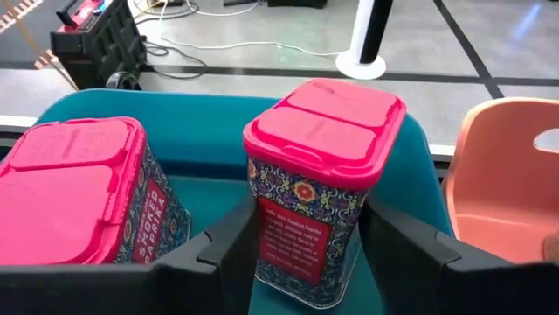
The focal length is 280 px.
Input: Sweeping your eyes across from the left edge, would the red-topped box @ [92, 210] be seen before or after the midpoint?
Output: before
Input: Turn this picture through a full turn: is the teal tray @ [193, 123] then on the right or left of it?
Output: left
